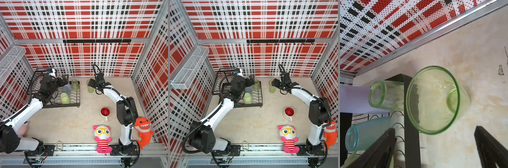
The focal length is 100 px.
What lateral and vertical jog brings the TCP onto the line toward the rack near x=412, y=137? Measure in cm. Use a full sentence.
Answer: For the TCP to aim directly at the rack near x=412, y=137, the required in-plane correction is 6 centimetres to the left and 14 centimetres down.
Along the gripper's pointing direction, how far is the fingertip plane from the teal tumbler near x=366, y=134? Measure in cm. Use a full sentence.
Answer: The along-axis distance from the fingertips to the teal tumbler near x=366, y=134 works out to 10 centimetres.
how far do the fingers have to go forward to get to the rack near x=412, y=137
Measure in cm. Use a full sentence.
Answer: The axial distance from the jaws to the rack near x=412, y=137 is 9 centimetres.
Which way is the teal tumbler near x=366, y=134 from the fingertips, left or right, and how far? Measure in cm. Use a full sentence.
Answer: For the fingers to line up with the teal tumbler near x=366, y=134, the hand should shift 18 centimetres to the left.
